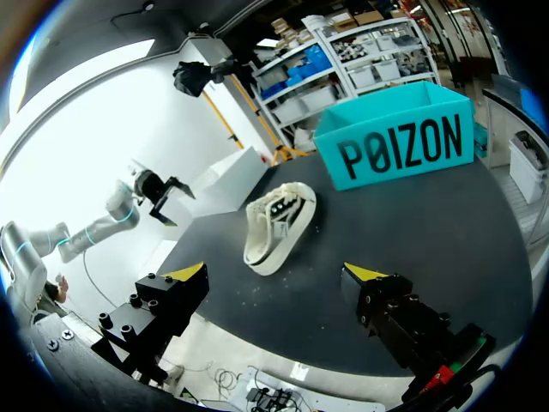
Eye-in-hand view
| estimated width of the white shoe near column 279, row 216 (inches) | 5.3 |
| distance from camera to the white shoe near column 279, row 216 (inches) | 14.9 |
